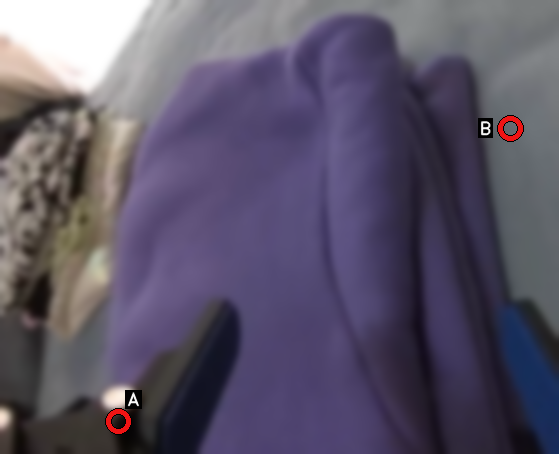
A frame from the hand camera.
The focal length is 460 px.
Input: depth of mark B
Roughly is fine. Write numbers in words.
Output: One hundred eighty-one millimetres.
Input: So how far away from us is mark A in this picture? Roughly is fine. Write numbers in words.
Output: Seventy-six millimetres.
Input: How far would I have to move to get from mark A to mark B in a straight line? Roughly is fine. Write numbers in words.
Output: One hundred eighty-six millimetres.
